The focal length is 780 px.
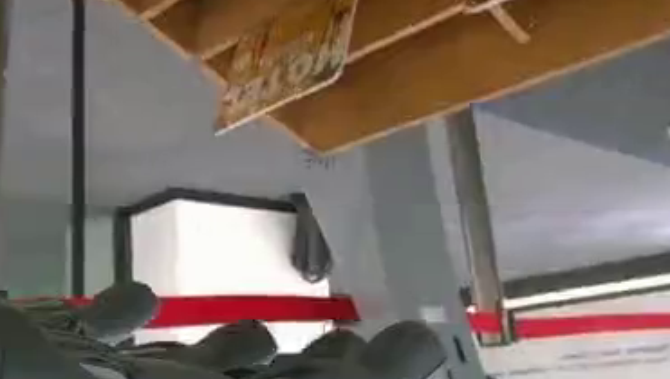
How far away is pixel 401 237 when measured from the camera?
4.648 feet

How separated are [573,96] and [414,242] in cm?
172.4

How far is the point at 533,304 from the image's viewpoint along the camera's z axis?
7841mm

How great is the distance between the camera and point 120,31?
2037 millimetres

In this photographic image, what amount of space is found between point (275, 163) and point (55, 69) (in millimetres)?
1238

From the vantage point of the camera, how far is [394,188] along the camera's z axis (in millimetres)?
1443

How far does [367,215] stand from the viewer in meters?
1.399

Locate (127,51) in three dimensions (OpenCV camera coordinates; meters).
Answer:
(-0.589, -0.391, 2.150)

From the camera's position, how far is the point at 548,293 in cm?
777.8

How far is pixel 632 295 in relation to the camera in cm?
740.7

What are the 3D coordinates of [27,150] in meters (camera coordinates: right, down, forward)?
(-1.148, -0.144, 2.813)

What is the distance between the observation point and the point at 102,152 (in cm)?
289.8

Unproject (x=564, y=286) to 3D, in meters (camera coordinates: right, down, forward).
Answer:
(2.140, 0.905, 7.697)

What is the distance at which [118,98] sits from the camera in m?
2.450
